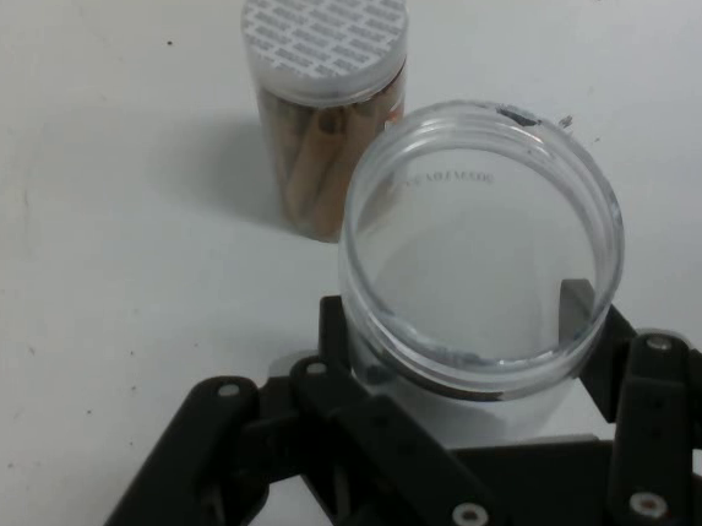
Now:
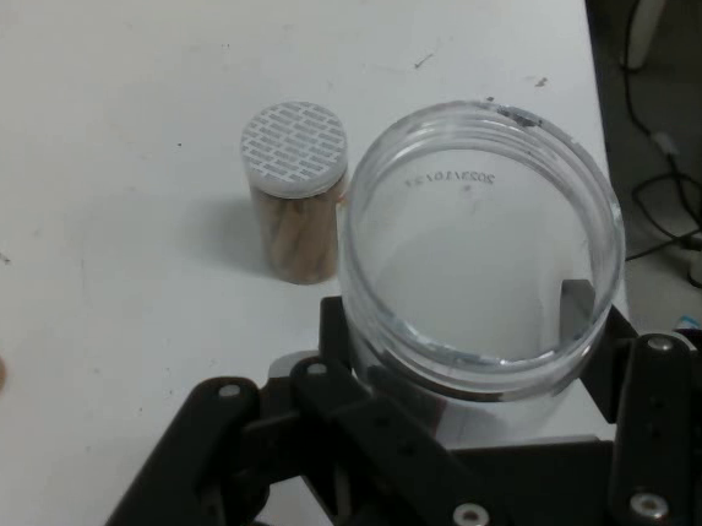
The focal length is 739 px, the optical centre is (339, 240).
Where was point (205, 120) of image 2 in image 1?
[206, 14]
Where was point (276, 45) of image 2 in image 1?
out of view
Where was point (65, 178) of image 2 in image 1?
[14, 83]
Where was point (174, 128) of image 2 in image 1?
[165, 22]
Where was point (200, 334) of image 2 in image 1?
[181, 304]
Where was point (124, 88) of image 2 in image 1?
out of view
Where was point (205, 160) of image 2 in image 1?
[203, 66]
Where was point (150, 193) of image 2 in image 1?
[125, 107]
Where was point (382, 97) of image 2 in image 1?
out of view
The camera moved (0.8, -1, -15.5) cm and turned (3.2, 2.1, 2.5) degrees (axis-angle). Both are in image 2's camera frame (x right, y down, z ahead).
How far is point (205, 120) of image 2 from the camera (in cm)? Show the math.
In image 1: (206, 14)
Lens distortion: small
Without the rotation = (206, 14) rotated by (-3.2, -2.1, -2.5) degrees = (171, 63)
Disparity in y = 63 - 120 = -57 px
Pixels from centre = 63 - 240 = -177 px
Depth = (focal length · move down - pixels from centre · move ahead) / disparity = (739 · (-1) - (-177) · (-15.5)) / (-57) = (-739 - 2743.5) / (-57) = -3482.5 / (-57) = 61.1 cm
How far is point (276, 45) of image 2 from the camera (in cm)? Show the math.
In image 1: out of view, so can't triangulate
Depth ≈ 65.9 cm
